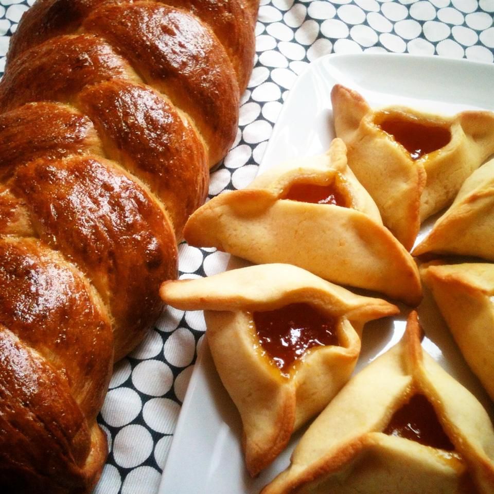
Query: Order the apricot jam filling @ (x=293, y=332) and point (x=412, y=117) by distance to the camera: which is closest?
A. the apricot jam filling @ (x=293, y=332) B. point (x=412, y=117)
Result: A
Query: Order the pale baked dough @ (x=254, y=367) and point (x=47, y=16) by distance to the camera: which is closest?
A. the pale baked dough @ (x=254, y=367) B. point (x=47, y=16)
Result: A
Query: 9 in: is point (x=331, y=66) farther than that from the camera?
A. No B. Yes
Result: B
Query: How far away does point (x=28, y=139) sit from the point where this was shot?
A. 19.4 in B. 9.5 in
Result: B
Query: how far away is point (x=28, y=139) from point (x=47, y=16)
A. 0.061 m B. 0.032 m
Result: A
